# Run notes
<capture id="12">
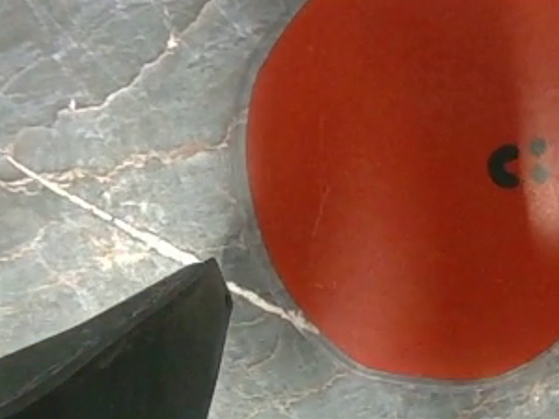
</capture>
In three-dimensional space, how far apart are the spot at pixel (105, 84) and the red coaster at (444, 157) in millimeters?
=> approx. 65 mm
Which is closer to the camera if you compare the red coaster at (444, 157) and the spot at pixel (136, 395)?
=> the spot at pixel (136, 395)
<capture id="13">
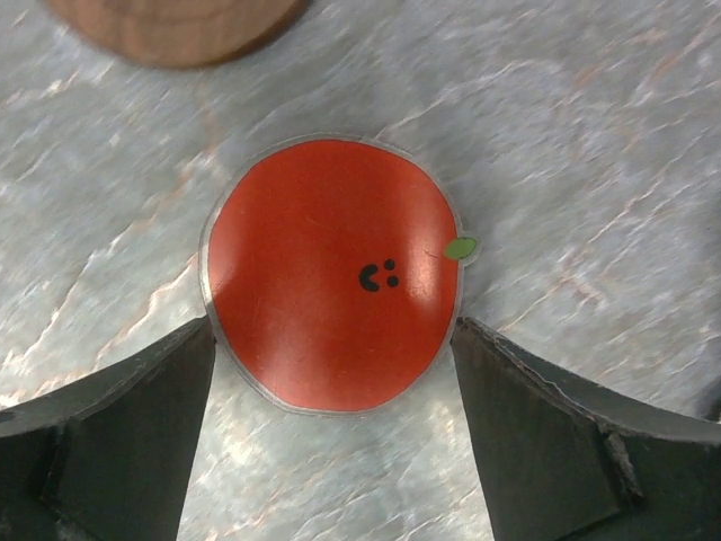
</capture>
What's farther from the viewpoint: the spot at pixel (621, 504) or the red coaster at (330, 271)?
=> the red coaster at (330, 271)
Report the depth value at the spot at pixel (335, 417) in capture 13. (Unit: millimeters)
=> approx. 160 mm
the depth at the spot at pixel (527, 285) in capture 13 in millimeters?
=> approx. 153 mm
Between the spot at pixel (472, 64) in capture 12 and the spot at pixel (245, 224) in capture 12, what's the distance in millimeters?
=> approx. 54 mm
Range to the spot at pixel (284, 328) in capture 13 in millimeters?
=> approx. 146 mm
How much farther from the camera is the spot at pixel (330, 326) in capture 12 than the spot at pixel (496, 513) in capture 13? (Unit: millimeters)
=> 52 mm
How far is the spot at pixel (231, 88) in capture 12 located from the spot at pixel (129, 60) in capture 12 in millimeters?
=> approx. 19 mm
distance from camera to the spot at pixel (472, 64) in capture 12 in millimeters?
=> approx. 148 mm
